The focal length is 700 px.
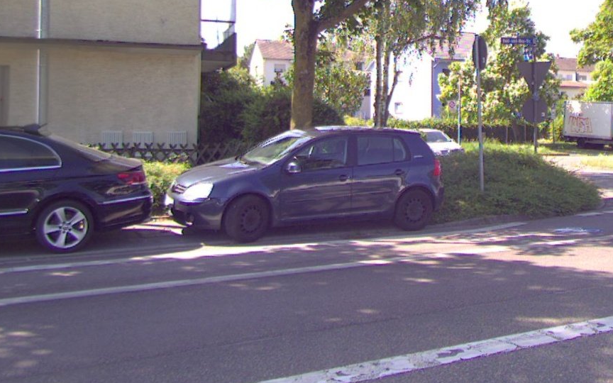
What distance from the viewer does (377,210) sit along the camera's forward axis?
409 inches

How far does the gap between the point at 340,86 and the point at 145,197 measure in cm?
1593

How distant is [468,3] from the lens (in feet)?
67.7

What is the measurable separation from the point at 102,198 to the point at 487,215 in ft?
19.2

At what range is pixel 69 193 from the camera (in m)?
9.13

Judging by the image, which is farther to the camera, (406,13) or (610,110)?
(610,110)

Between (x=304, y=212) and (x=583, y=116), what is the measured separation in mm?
40079

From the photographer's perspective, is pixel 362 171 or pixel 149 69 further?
pixel 149 69

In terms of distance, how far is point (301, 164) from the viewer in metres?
9.83

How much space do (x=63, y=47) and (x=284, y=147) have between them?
1030 centimetres

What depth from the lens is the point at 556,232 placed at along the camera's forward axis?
9253mm

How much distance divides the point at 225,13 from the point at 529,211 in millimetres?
11433

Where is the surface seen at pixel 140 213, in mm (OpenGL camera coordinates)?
(-2099, -246, -9449)

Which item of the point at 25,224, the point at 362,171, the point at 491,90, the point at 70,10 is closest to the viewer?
the point at 25,224

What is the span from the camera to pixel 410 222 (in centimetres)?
1056

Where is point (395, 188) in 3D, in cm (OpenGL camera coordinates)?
(133, 4, -1034)

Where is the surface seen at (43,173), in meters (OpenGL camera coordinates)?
(-3.07, 0.24, -8.80)

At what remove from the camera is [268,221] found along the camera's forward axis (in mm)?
10233

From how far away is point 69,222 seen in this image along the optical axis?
8.96 m

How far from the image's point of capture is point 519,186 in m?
12.2

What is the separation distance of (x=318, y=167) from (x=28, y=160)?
11.9ft

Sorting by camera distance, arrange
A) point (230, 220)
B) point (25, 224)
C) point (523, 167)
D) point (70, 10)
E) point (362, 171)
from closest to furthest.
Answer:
point (25, 224) < point (230, 220) < point (362, 171) < point (523, 167) < point (70, 10)

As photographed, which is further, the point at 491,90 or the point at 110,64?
the point at 491,90
